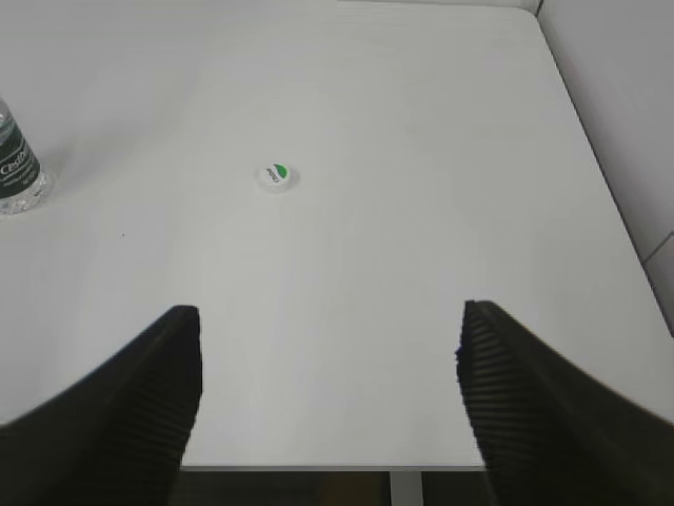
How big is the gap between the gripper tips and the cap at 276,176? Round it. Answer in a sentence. The straight-line distance between the gripper tips and the cap at 276,176 is 39 cm.
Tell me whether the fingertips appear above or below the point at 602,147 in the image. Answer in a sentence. In the image, the fingertips are below the point at 602,147.
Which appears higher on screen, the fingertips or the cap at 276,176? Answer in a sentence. The cap at 276,176 is higher in the photo.
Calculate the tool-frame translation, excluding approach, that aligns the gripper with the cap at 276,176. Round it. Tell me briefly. You'd move 5 cm to the left and 8 cm down.
